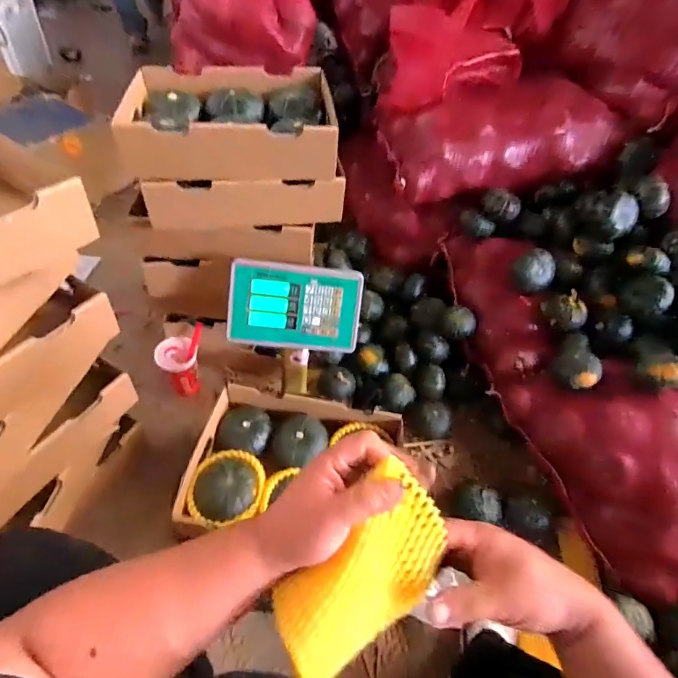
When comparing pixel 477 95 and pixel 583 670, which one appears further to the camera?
pixel 477 95

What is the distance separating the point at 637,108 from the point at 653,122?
5.9cm

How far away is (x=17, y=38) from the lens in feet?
6.143

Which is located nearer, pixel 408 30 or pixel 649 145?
pixel 649 145

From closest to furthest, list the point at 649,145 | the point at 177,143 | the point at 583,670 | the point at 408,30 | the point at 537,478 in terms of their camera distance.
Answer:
the point at 583,670, the point at 177,143, the point at 537,478, the point at 649,145, the point at 408,30

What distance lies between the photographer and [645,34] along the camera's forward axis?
106.7 cm

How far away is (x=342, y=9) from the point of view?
5.344 ft

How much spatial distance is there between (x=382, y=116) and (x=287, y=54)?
332 mm

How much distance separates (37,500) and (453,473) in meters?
0.783

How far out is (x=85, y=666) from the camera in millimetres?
256

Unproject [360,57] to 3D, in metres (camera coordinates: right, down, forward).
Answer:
(0.079, -1.044, 1.554)

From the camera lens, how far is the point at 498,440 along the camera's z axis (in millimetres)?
1011

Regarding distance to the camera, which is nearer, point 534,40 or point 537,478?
point 537,478

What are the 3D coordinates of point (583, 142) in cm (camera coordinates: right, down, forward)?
(64.7, -52.1, 110.8)

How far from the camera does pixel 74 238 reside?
55.9cm

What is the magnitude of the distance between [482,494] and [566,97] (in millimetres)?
1020

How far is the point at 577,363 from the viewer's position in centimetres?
88.6

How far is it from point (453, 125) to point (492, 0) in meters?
0.522

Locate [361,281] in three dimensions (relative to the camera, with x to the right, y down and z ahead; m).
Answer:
(0.042, -0.108, 0.788)

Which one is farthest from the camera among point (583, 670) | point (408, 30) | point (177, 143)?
point (408, 30)

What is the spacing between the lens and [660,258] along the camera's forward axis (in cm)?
92.1

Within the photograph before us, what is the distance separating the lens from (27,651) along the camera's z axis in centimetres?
26.1

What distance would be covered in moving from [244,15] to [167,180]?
0.722 metres
